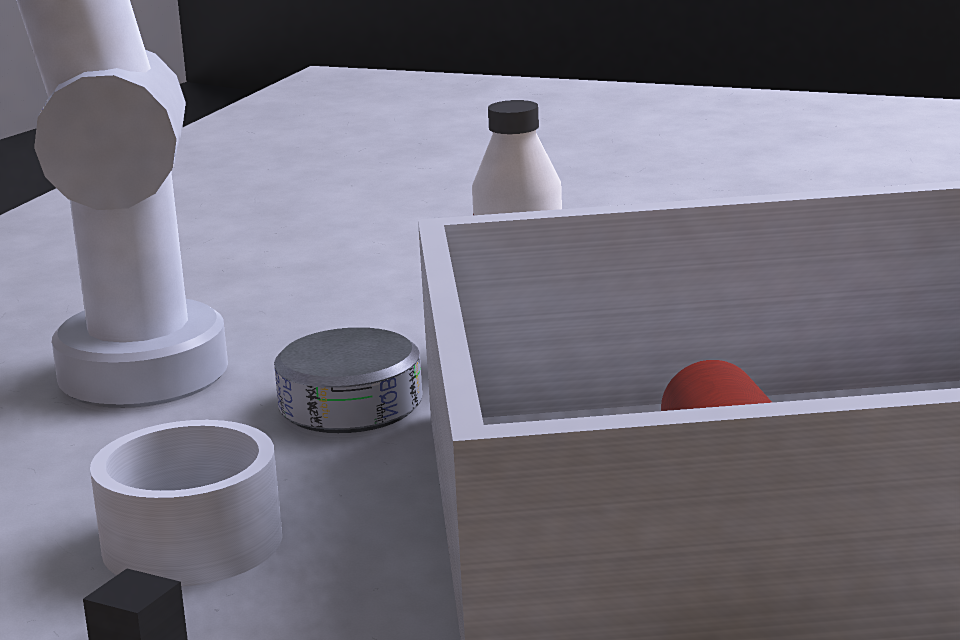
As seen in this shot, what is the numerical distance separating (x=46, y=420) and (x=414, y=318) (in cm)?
25.7

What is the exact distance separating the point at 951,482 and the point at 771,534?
7.8 cm

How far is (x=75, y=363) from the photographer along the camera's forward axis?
3.642 feet

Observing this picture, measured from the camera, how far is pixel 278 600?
2.904 feet

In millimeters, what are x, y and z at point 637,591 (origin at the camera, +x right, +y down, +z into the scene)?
(67, 115, 788)

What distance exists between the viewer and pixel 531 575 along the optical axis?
2.562 feet

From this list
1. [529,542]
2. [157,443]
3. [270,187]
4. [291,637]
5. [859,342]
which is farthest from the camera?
[270,187]

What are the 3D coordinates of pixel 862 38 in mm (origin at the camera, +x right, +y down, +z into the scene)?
(793, -584, 3861)

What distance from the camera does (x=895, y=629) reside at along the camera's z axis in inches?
31.66

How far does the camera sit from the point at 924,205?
1.042m

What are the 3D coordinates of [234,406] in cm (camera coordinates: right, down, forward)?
(-14.6, 5.1, 110.8)

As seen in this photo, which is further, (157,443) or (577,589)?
(157,443)

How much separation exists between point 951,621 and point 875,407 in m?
0.110

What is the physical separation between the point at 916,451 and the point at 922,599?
71 mm

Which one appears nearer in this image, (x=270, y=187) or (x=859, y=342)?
(x=859, y=342)

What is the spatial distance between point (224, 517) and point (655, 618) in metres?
0.226

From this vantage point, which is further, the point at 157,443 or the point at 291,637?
the point at 157,443

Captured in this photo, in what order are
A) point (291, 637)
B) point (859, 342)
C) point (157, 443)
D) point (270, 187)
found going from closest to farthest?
point (291, 637) → point (157, 443) → point (859, 342) → point (270, 187)

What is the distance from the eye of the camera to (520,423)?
76.9 cm

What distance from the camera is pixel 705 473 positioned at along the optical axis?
0.770 meters

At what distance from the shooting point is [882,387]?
107.9cm

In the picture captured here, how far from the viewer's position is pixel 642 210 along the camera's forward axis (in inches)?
40.60

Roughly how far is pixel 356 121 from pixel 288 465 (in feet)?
2.439
